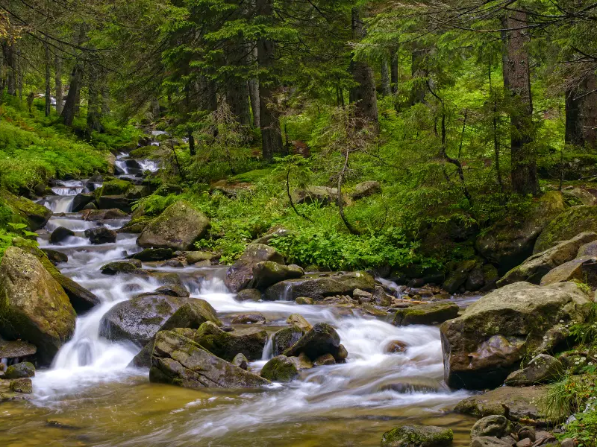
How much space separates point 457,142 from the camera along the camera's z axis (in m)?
11.7

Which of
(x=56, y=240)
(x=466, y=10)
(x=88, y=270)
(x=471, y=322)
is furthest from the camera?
(x=56, y=240)

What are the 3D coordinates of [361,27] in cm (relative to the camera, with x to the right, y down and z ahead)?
(217, -675, 1892)

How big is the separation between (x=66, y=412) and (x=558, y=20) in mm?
6526

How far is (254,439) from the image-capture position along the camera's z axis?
5784 mm

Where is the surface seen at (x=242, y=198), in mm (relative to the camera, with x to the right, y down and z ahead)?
(-1728, -777, 17011)

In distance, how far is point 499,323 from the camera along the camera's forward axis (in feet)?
21.5

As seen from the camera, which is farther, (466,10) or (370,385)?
(370,385)

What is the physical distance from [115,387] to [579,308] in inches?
240

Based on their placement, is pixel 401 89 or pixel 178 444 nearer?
pixel 178 444

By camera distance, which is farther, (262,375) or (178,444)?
(262,375)

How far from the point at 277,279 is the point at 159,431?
5.85 m

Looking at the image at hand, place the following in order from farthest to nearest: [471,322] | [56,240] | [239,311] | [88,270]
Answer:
1. [56,240]
2. [88,270]
3. [239,311]
4. [471,322]

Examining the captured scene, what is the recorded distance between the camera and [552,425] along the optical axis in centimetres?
481

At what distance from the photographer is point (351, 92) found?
20526 mm

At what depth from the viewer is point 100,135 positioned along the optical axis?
29464mm

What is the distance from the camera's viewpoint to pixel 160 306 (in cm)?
920

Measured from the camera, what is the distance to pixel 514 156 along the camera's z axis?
11.4 metres

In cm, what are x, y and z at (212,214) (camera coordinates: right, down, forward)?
(-259, -26, 1647)

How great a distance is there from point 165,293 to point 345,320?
3375 mm

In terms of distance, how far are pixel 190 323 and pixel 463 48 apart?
33.9 feet

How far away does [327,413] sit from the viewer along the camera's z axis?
650 cm

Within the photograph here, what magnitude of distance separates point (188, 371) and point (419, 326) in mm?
3976
